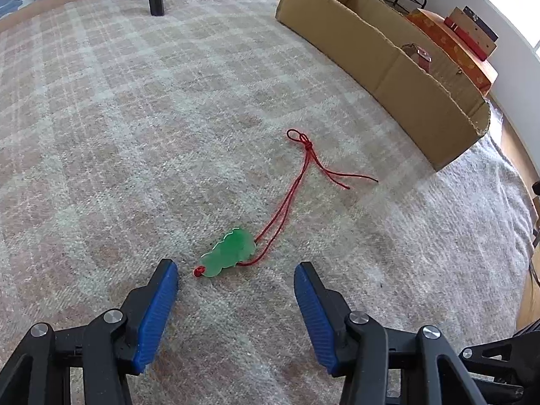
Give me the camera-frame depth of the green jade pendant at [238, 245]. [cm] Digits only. 13
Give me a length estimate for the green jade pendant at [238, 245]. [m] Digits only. 0.03
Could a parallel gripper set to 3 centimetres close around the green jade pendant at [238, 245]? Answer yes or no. yes
